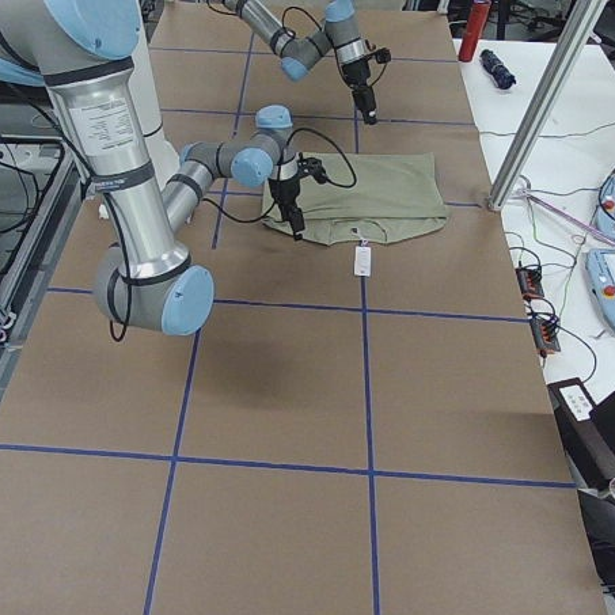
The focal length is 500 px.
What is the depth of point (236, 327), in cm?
120.1
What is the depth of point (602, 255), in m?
1.439
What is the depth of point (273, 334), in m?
1.193
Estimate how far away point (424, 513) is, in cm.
95.9
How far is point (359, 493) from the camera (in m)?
0.981
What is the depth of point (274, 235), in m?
1.378
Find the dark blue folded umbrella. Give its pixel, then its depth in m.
(492, 63), 2.043 m
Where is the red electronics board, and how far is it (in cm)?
(528, 278), 137.5 cm
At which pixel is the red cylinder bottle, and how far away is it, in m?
(477, 21), 1.979 m
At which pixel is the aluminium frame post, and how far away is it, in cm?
(581, 25), 102.3 cm
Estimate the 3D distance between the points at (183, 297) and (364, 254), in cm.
68.9
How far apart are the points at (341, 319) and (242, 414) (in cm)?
34.1
